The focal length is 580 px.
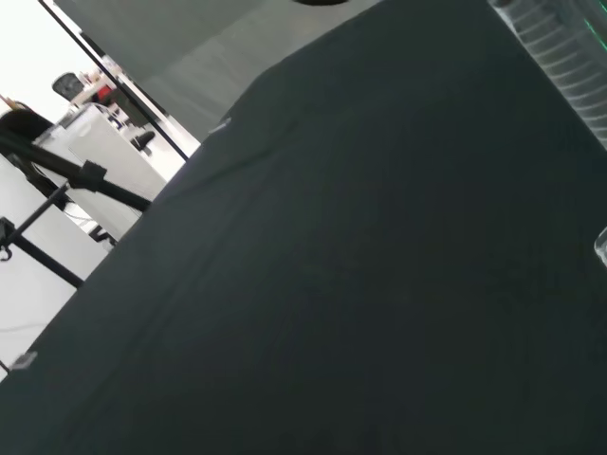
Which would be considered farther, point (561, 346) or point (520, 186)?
point (520, 186)

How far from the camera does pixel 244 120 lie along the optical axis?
0.78 meters

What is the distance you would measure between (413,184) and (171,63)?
1.97m

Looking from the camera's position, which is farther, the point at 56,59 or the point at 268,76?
the point at 56,59

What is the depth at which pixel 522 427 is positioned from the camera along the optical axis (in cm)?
20.3

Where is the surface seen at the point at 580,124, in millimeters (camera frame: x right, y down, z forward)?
(145, -55, 308)

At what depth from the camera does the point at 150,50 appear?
2.15 metres

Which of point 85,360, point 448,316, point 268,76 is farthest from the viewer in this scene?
point 268,76

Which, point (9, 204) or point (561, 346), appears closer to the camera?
point (561, 346)

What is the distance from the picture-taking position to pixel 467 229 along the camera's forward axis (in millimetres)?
301

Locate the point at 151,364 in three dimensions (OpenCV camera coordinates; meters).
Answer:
(-0.110, 0.097, 0.414)

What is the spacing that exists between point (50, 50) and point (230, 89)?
532.3cm

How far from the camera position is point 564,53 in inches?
6.67

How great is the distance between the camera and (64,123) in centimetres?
262.8

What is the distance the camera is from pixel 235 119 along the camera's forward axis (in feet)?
2.68

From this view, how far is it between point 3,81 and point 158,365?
6.91m

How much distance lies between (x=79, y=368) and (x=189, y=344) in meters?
0.15

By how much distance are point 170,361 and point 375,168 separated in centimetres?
19.9

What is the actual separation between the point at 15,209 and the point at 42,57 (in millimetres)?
4783

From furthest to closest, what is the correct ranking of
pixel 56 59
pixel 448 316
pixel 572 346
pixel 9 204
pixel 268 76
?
pixel 56 59, pixel 9 204, pixel 268 76, pixel 448 316, pixel 572 346

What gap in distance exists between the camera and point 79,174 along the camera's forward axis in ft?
2.48

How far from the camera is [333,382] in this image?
0.28 metres

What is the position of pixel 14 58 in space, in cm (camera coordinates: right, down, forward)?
(-317.4, -185.8, 636.9)
